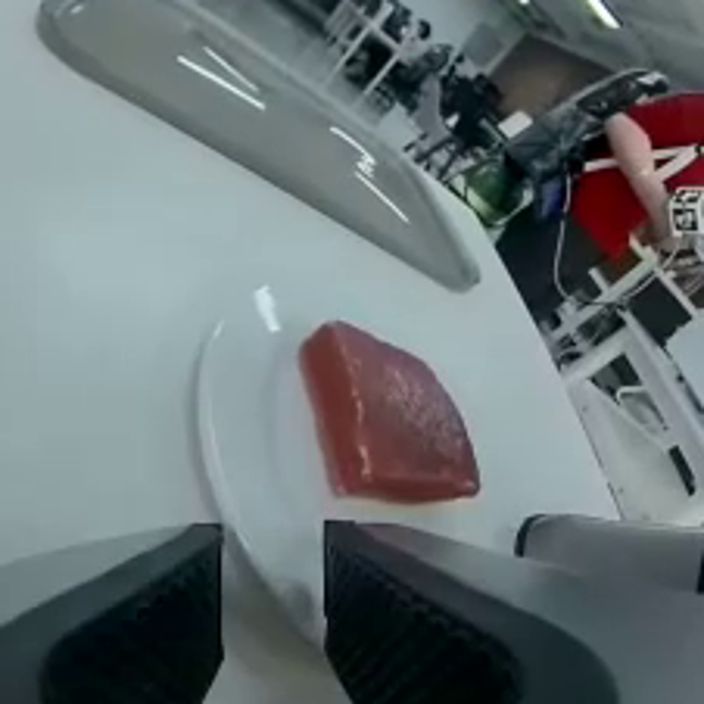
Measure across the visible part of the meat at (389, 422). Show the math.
Real size ~ 6.2 cm
Edge pixels: (366, 331), (411, 503)
Apparent size = sqrt((411 - 366)**2 + (503 - 331)**2) = 178 px
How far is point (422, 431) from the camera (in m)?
0.156
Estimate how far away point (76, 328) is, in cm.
12.5
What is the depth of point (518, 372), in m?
0.321
